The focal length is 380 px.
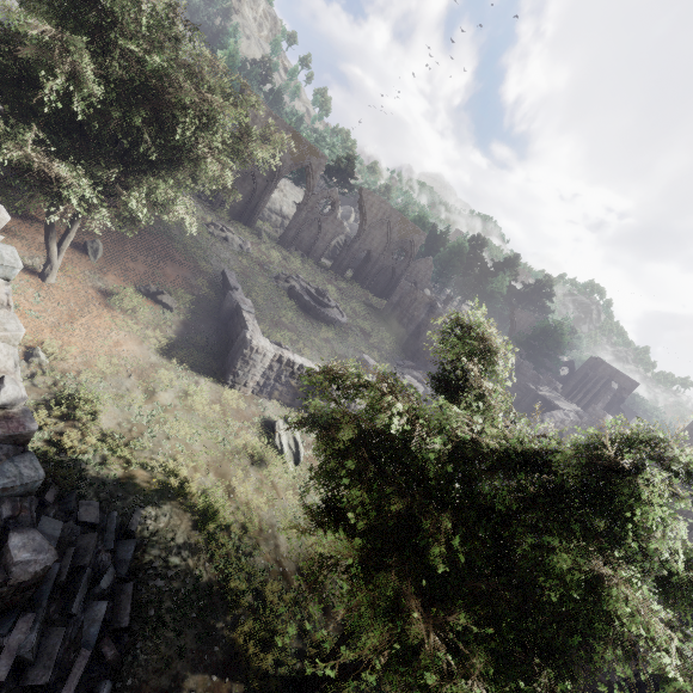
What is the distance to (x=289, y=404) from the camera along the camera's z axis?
18.6 m

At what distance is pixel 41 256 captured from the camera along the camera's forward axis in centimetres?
1488

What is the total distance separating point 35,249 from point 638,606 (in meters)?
20.0

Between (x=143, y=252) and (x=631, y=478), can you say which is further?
(x=143, y=252)

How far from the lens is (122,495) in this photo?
10.1 m

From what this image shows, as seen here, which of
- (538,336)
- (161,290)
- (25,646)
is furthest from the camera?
(538,336)

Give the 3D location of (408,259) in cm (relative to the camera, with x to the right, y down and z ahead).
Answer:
(764, -1079, 4827)

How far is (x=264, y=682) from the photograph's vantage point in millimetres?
8550

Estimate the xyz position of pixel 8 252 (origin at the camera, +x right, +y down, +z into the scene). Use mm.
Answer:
(-6773, -1875, 7582)

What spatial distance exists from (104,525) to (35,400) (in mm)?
4246

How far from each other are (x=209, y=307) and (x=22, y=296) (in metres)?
8.58

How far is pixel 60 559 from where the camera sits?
24.9 ft

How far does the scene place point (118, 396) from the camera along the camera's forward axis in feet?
41.2

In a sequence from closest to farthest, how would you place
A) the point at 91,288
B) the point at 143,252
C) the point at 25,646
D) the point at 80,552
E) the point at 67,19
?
the point at 25,646 → the point at 80,552 → the point at 67,19 → the point at 91,288 → the point at 143,252

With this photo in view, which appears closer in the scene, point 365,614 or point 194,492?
point 365,614

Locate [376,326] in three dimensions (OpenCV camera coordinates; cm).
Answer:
(303, -196, 3869)

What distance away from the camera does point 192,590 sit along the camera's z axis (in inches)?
361

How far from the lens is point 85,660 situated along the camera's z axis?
6788mm

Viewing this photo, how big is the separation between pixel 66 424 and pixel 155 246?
13.8m

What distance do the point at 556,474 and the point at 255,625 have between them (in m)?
8.29

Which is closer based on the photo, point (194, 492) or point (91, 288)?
point (194, 492)

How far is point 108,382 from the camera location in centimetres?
1267

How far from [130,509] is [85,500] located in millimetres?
1099
